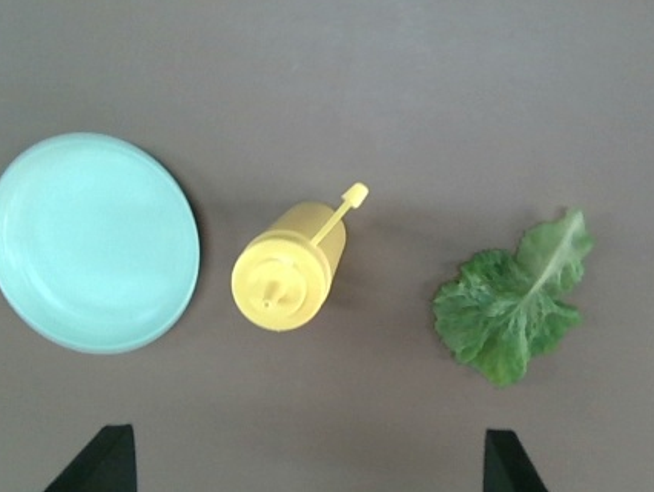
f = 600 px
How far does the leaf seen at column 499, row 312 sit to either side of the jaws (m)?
Around 0.14 m right.
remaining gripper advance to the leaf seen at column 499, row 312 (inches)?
Roughly 14 in ahead of the tips.
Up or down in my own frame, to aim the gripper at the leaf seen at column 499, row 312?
The gripper should go down.
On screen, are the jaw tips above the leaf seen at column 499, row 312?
No.
